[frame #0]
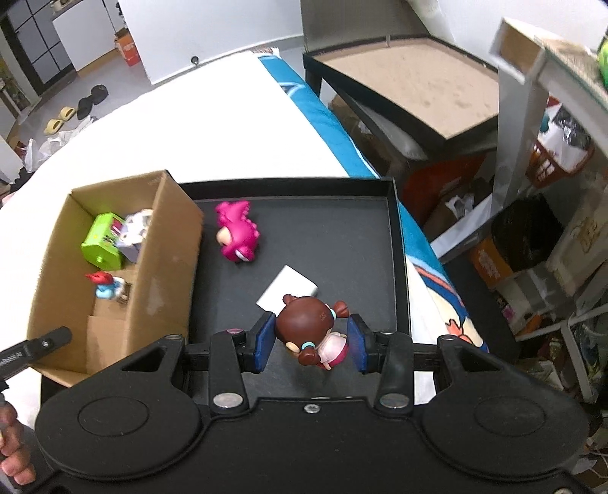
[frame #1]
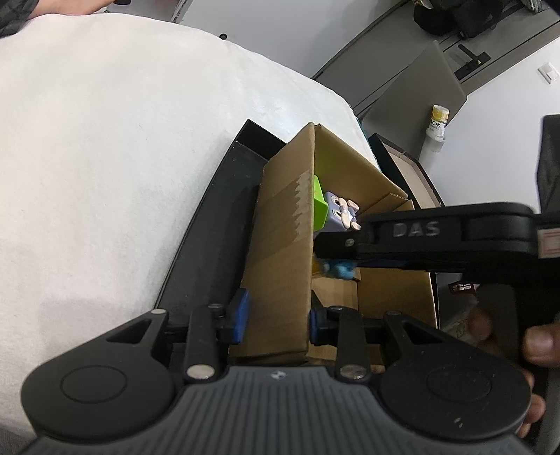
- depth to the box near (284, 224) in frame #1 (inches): 6
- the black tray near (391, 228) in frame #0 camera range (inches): 11
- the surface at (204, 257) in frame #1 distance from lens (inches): 8
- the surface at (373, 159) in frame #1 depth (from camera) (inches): 20
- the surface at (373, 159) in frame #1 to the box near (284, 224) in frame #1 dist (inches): 17
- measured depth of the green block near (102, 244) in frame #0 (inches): 10
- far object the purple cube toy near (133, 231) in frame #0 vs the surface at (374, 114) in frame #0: surface at (374, 114) in frame #0
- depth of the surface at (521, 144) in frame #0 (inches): 9
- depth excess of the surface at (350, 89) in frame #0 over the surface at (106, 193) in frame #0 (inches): 7
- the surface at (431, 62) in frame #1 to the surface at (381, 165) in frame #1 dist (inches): 17
